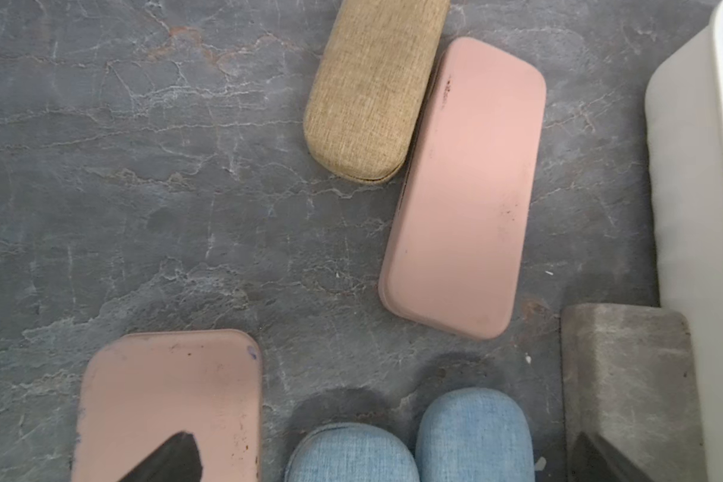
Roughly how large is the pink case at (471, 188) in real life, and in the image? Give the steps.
True size ≈ 16.1 cm
Endpoints: (437, 327), (506, 53)
Apparent size = sqrt((506 - 437)^2 + (327 - 53)^2) = 283 px
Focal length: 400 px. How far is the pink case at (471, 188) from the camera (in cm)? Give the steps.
Distance from the camera = focal length * true size / apparent size = 400 * 16.1 / 283 = 22.8 cm
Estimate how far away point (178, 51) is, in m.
0.23
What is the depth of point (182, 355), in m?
0.17
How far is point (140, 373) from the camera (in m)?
0.16
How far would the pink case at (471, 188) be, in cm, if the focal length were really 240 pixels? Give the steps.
Distance from the camera = focal length * true size / apparent size = 240 * 16.1 / 283 = 13.7 cm
